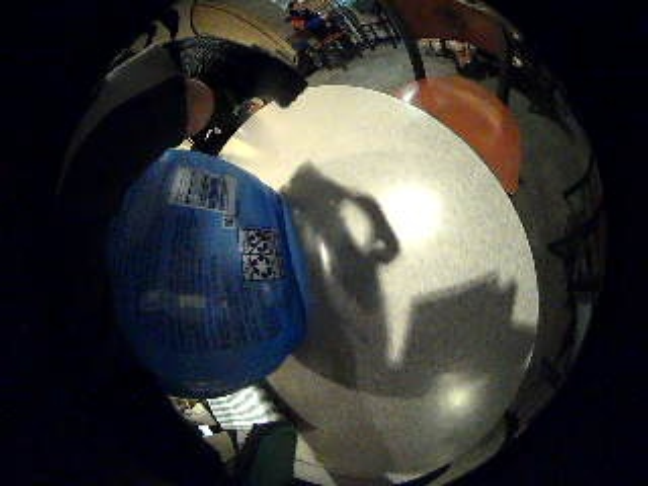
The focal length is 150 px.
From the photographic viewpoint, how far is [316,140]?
101 millimetres

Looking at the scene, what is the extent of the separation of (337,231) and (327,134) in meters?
0.072

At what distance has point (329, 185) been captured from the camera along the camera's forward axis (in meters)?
0.085

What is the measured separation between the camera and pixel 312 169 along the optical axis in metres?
0.096

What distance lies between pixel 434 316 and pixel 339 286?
43mm

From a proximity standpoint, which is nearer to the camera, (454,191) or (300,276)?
(454,191)

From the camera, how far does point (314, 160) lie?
0.097m

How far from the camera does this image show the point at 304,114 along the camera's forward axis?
0.121 m

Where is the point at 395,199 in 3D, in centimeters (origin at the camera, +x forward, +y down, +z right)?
(6.3, -1.5, 2.9)

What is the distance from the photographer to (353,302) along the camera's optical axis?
2.54 inches

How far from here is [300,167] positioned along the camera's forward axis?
104mm

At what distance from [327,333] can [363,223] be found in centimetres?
5.7

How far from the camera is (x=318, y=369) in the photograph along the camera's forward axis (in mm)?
66

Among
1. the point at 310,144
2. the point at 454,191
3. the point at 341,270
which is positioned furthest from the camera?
the point at 310,144

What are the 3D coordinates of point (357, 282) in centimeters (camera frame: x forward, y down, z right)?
(6.5, 2.2, 1.3)

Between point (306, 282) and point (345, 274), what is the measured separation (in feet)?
0.078

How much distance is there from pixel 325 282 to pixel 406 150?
7.7 cm

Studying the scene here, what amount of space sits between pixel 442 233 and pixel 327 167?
0.238 feet

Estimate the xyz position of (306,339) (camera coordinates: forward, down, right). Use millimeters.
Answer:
(73, 58, -12)

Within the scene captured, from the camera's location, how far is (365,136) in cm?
7.8

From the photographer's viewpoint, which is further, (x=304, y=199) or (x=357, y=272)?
(x=304, y=199)

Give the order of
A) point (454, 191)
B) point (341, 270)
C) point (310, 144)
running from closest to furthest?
point (454, 191) < point (341, 270) < point (310, 144)

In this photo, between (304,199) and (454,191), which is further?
(304,199)
